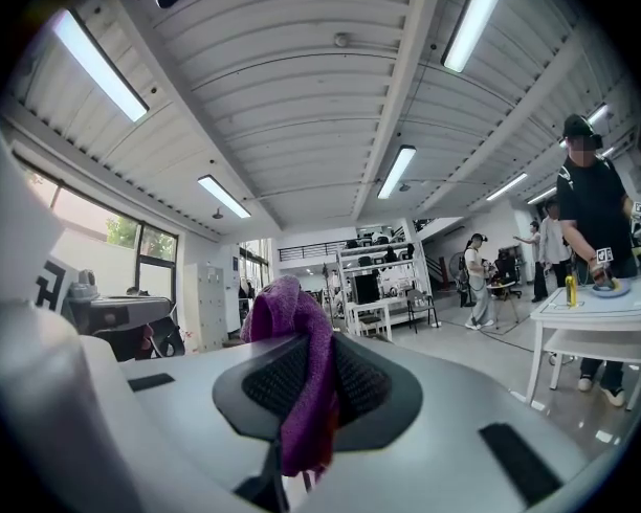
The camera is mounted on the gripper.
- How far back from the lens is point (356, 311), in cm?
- 240.3cm
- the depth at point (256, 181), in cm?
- 240.4cm
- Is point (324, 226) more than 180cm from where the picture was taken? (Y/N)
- Y
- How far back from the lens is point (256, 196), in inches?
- 100.2in
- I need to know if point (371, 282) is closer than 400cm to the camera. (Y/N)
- Y
